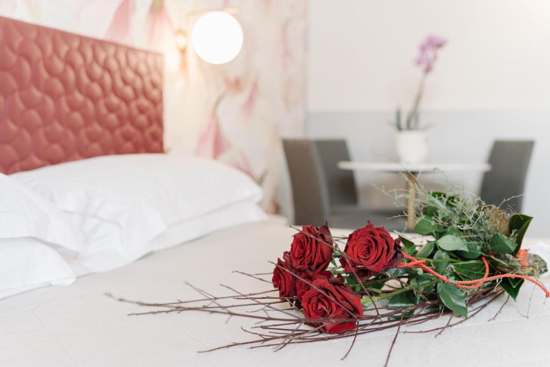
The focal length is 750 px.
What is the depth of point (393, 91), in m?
3.65
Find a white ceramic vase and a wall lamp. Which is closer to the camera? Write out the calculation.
White ceramic vase: pixel (412, 145), depth ≈ 319.9 cm
Wall lamp: pixel (213, 36), depth ≈ 267.4 cm
Comparison: 267.4 < 319.9
Closer to the camera: wall lamp
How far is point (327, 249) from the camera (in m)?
1.64
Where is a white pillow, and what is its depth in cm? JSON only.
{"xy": [137, 198], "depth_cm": 207.2}
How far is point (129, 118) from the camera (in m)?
2.50
